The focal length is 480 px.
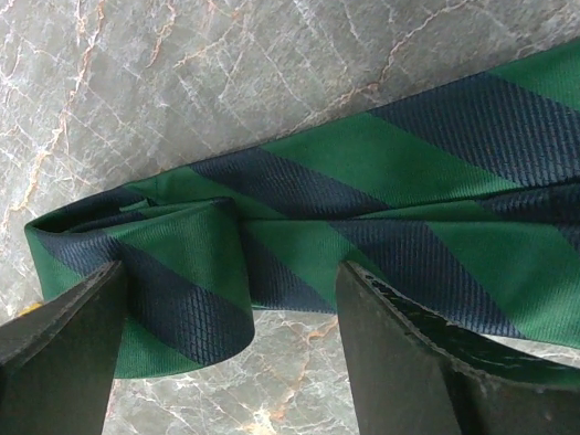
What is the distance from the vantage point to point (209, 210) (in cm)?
14.3

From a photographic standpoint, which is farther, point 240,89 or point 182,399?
point 182,399

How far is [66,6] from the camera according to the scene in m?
0.167

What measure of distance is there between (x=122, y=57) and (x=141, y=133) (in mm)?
28

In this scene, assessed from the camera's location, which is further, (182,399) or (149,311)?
(182,399)

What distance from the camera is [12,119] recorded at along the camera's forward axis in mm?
200

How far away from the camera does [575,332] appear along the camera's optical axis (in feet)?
0.408

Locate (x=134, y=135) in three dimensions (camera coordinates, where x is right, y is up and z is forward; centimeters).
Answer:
(-6.0, 3.1, 17.6)

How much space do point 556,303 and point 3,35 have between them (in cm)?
21.5

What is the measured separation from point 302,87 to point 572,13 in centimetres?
6.8

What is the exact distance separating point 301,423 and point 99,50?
0.166 meters

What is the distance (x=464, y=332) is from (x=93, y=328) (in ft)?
0.264

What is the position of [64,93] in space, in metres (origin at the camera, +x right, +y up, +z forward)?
(-0.091, 0.050, 0.182)

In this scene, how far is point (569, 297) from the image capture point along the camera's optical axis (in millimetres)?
122

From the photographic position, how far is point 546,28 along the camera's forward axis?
4.60 inches

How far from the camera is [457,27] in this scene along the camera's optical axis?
12.3 centimetres

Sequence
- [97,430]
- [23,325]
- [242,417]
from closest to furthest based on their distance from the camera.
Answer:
[23,325] < [97,430] < [242,417]

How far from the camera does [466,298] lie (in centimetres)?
13.4

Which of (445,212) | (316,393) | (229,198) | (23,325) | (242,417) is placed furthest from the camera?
(242,417)

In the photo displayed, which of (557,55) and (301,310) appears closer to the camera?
(557,55)

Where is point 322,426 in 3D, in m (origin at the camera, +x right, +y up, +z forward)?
(0.012, -0.083, 0.193)

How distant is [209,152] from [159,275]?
0.164 feet

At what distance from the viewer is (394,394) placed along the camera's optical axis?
98 mm
